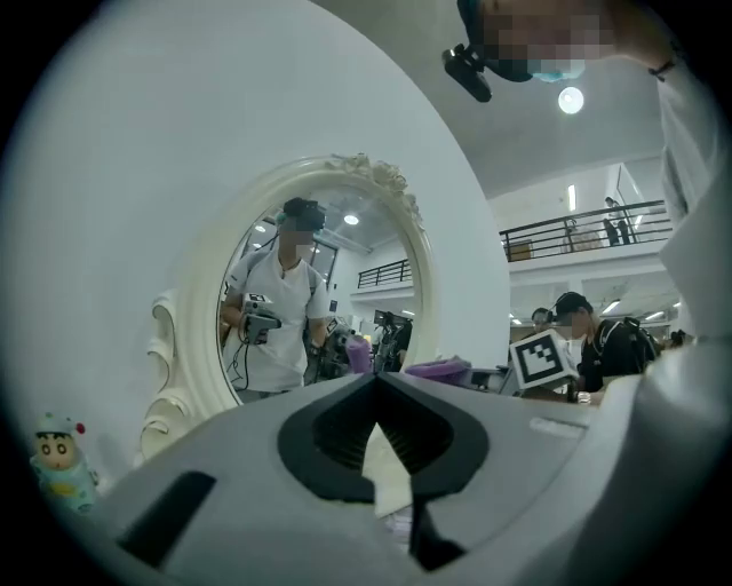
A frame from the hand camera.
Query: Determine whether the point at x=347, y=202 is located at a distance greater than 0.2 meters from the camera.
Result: yep
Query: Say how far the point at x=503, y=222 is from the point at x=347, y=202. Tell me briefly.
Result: 5.319 meters or so.
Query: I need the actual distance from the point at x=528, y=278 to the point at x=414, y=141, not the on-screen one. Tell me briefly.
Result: Straight line: 3.663 meters.
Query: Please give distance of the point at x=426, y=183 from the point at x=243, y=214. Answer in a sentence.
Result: They're about 0.570 meters apart.
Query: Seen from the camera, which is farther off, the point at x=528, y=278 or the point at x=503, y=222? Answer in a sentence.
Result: That would be the point at x=503, y=222.
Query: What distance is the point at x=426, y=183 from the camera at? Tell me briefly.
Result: Maybe 0.538 meters.
